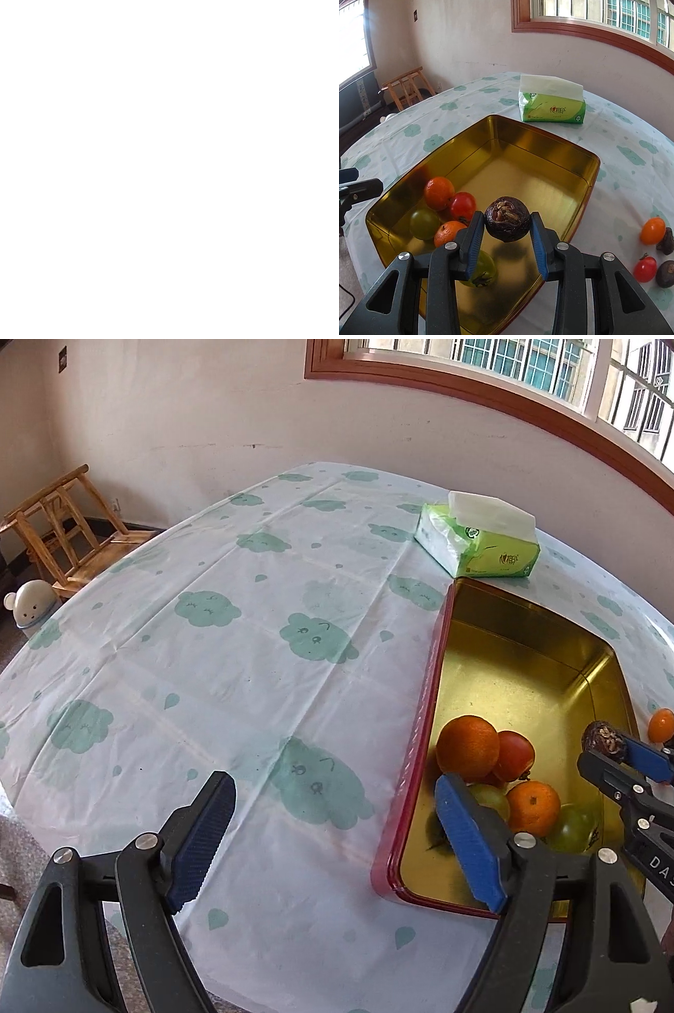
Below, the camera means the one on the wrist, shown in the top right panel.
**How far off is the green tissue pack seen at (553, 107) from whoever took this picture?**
Around 28.1 centimeters

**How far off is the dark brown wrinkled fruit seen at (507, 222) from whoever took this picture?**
Around 10.5 centimeters

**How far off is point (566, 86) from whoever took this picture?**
Around 27.0 centimeters

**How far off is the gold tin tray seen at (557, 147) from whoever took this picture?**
Around 20.5 centimeters

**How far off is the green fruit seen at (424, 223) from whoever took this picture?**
Around 13.8 centimeters

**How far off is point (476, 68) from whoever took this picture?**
Around 111.7 centimeters

